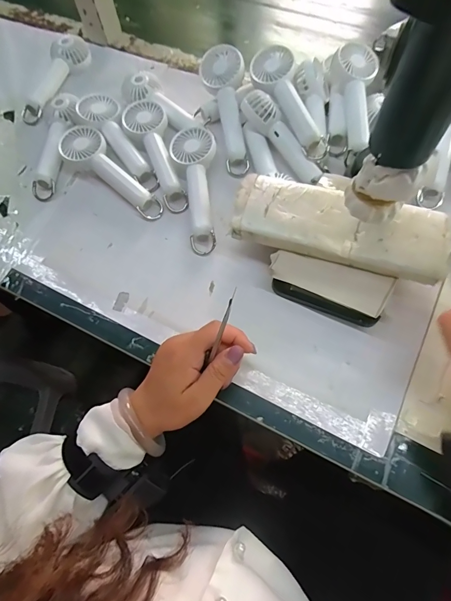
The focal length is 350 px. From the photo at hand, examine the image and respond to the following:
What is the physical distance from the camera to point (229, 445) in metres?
0.53

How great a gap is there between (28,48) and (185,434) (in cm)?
65.6

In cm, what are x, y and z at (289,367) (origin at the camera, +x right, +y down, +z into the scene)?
(6.6, 6.8, 36.2)

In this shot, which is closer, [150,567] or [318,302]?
[150,567]

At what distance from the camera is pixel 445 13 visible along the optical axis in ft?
0.56

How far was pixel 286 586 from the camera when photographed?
1.003 feet

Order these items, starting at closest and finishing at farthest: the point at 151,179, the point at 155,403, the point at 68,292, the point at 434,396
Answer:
the point at 155,403, the point at 434,396, the point at 68,292, the point at 151,179

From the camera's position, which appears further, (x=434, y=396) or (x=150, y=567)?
(x=434, y=396)

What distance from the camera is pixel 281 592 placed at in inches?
11.68

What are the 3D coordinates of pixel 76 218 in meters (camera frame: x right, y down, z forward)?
(-0.187, -0.103, 0.445)

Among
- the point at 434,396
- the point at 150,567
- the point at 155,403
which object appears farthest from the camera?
the point at 434,396

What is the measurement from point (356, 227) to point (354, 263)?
3.9 centimetres

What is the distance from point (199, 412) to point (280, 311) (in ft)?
0.45

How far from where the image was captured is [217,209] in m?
0.44

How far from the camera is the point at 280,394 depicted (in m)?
0.35

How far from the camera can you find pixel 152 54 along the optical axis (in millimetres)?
556

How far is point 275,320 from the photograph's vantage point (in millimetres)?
378

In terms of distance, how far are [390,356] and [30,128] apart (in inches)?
22.30

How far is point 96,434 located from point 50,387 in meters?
0.76

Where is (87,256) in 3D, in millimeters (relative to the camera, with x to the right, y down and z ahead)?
(-166, -53, 426)

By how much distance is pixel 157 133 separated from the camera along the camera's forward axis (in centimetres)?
46.0

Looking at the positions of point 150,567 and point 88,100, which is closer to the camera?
point 150,567

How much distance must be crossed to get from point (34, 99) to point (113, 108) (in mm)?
133
